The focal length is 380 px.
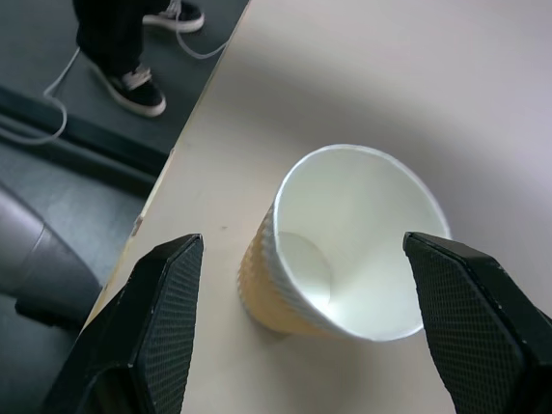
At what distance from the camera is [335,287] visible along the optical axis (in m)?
0.21

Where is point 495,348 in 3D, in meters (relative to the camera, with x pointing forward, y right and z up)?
(0.066, 0.038, -0.024)

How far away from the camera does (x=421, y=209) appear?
0.17 meters

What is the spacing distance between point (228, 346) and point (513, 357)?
0.16m

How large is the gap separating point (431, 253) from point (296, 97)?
0.20 metres

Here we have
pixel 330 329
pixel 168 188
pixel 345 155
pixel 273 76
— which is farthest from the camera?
pixel 273 76

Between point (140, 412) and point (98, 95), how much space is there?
1143 mm

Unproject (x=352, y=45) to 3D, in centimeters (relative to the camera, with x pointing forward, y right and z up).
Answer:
(31.6, 6.4, 13.4)

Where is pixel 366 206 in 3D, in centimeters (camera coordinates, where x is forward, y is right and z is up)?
(18.5, 4.3, 0.0)

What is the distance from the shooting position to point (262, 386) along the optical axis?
7.68 inches

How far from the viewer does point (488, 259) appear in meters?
0.08

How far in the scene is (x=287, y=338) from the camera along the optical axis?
208 millimetres

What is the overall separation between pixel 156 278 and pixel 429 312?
2.48 inches

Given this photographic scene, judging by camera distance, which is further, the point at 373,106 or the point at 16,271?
the point at 16,271

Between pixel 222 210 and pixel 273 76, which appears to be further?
pixel 273 76

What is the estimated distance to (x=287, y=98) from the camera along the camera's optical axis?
10.66 inches

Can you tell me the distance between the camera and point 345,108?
287mm

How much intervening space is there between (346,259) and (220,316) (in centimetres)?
7.5

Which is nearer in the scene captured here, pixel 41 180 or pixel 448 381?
pixel 448 381

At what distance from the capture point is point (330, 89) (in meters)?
0.29

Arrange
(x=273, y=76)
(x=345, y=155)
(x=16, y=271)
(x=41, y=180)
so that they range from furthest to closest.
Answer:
(x=41, y=180), (x=16, y=271), (x=273, y=76), (x=345, y=155)

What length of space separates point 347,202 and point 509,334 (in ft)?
0.42

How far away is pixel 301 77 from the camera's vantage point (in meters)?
0.28
